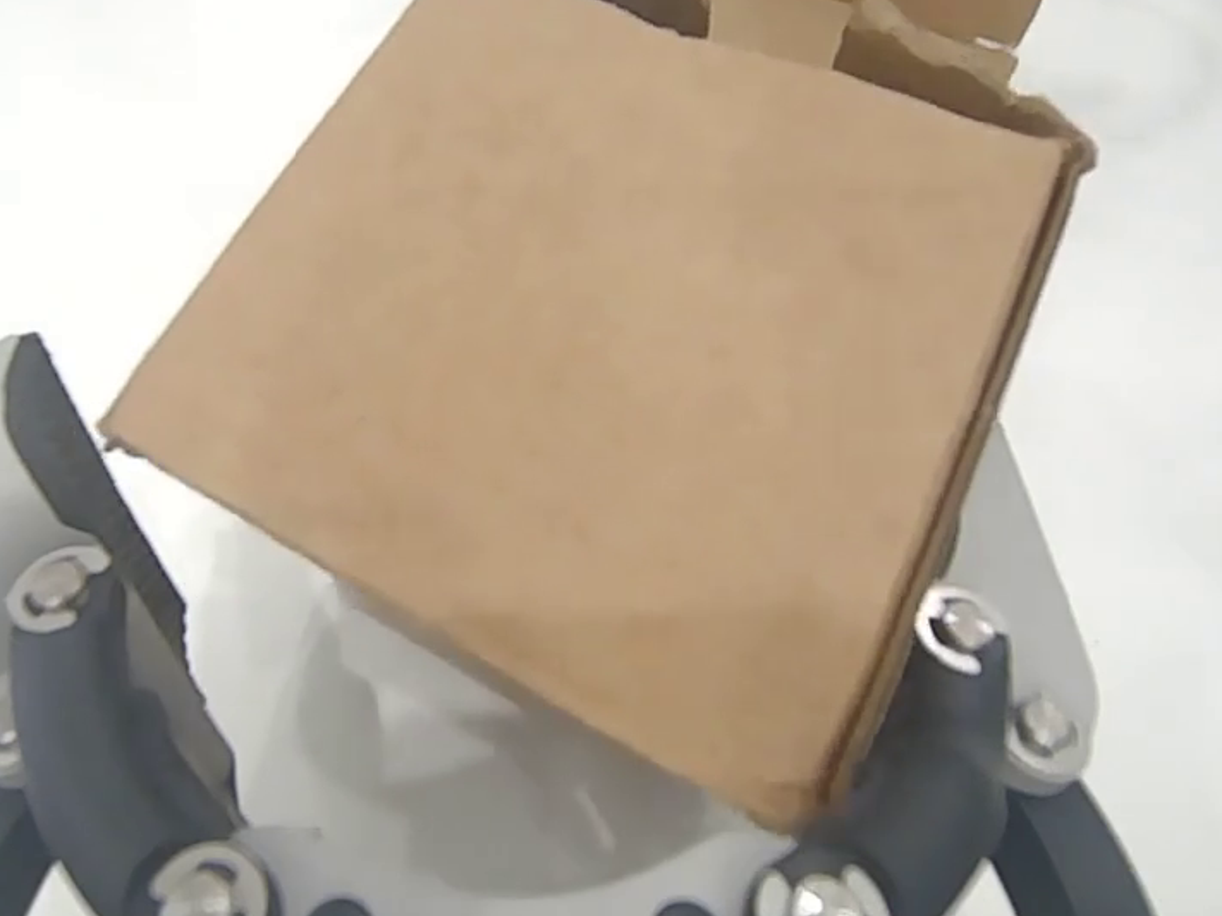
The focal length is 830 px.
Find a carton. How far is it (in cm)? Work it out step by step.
Location: (602, 372)
Opposite edges: (302, 146), (957, 502)
Size in pixels = sqrt((957 - 302)**2 + (502 - 146)**2) = 745 px
Actual size ~ 8.7 cm
Depth = focal length * actual size / size in pixels = 830 * 8.7 / 745 = 9.7 cm
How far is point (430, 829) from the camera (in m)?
0.134
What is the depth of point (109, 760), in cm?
6.5
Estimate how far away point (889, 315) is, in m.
0.089
